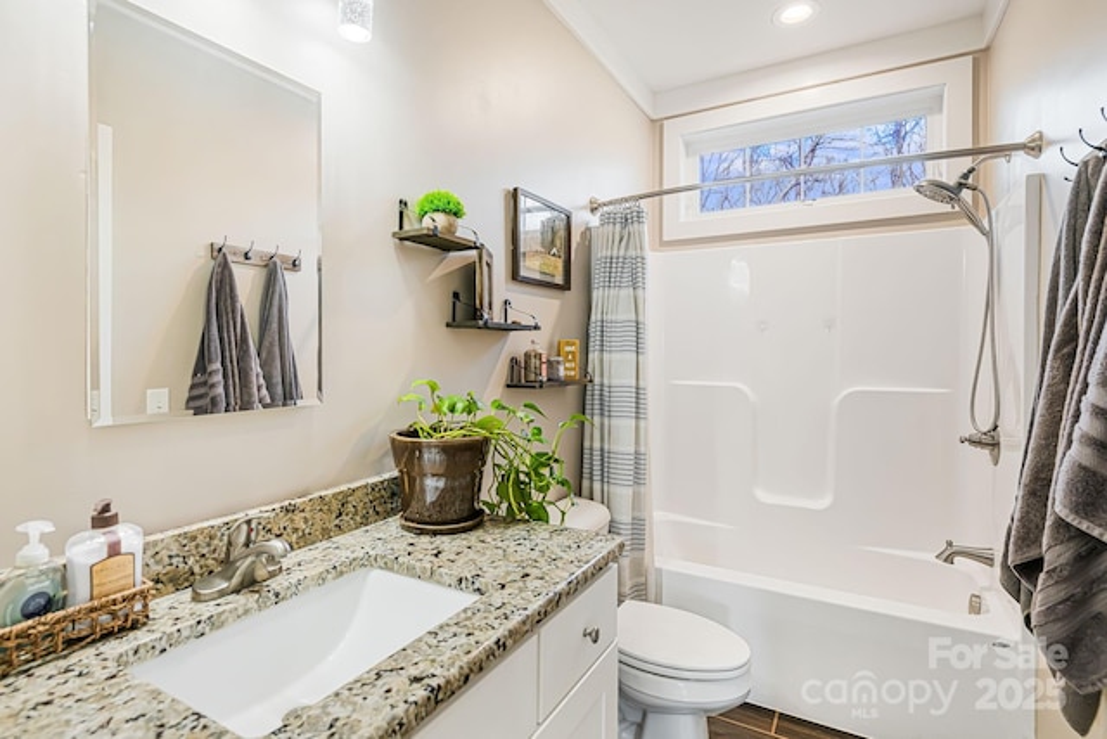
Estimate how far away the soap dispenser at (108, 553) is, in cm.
77.8
